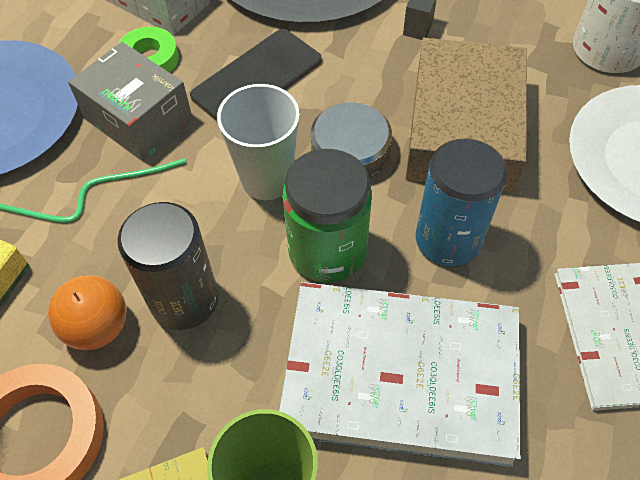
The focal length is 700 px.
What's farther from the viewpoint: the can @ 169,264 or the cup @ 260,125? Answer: the cup
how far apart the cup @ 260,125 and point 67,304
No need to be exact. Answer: around 10 inches
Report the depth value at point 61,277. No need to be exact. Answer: around 27 inches
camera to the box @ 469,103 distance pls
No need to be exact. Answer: around 28 inches
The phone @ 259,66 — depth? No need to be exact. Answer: around 32 inches
